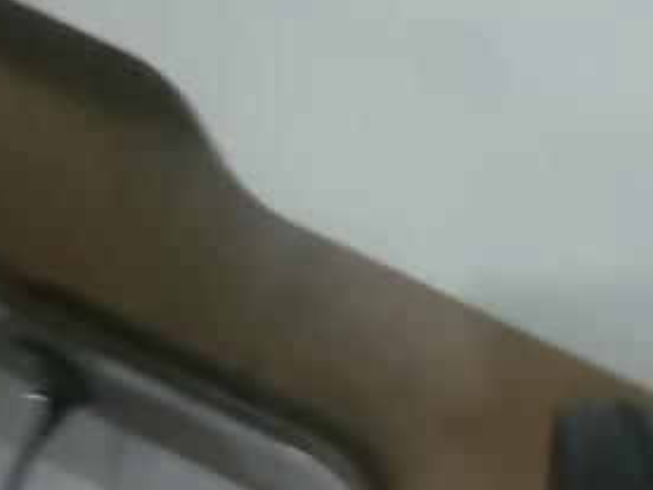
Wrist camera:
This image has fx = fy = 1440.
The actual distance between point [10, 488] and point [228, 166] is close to 14.0 inches.
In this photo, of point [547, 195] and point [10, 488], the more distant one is point [10, 488].
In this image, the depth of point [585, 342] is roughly 16.6 inches.
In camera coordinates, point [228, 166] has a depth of 17.6 inches.
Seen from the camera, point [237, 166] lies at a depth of 17.0 inches.
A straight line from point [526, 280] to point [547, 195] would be 1.0 inches long.
